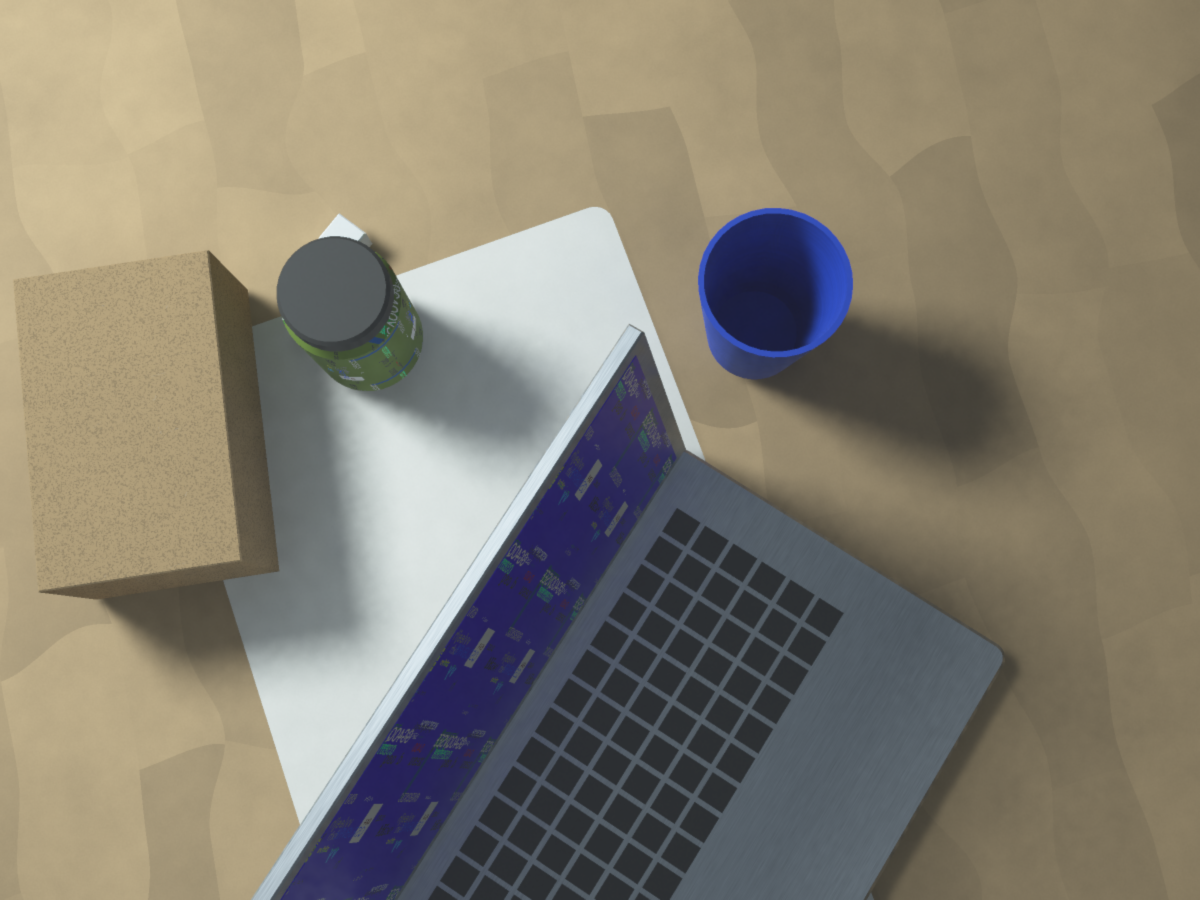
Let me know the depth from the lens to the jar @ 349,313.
about 66.3 centimeters
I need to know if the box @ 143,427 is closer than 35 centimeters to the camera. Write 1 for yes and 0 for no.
0
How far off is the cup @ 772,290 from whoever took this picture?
about 76.2 centimeters
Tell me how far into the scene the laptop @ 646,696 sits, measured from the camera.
about 72.1 centimeters
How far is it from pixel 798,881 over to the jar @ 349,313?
about 38.9 centimeters
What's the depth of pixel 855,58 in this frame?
about 79.7 centimeters
